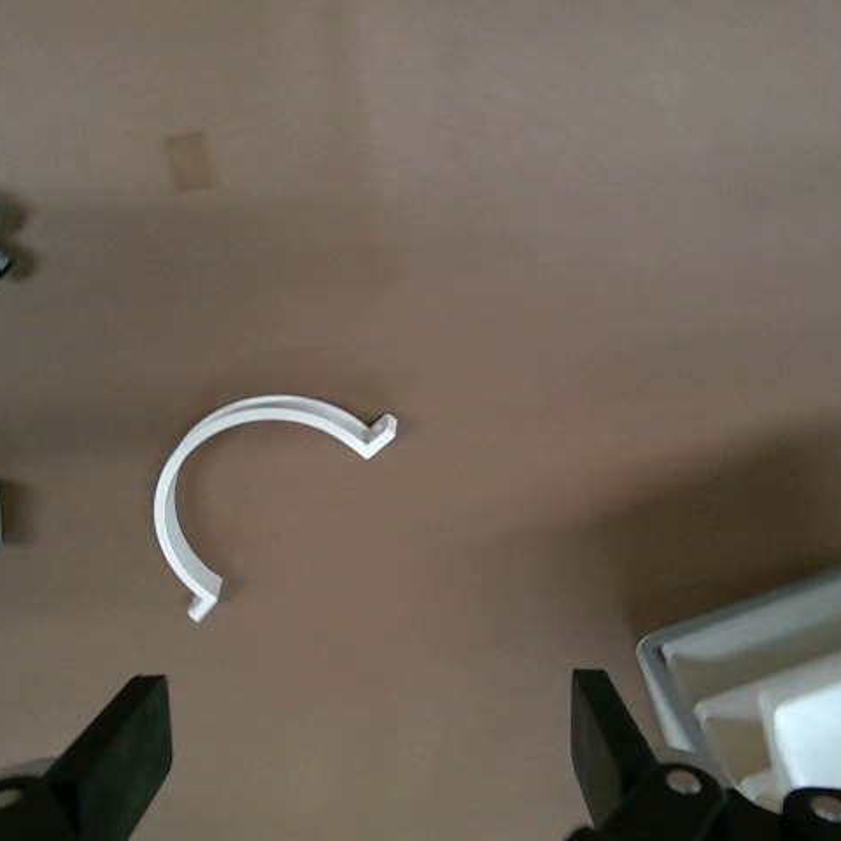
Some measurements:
1. Teleop check — nudging the hand 0.4 m forward, would it still be short of the white curved clip at (363, 438)? (yes/no)
no
2. For the white curved clip at (363, 438), what's the left/right correction for the gripper, in meters? Tell me briefly.
It's 0.024 m to the left.
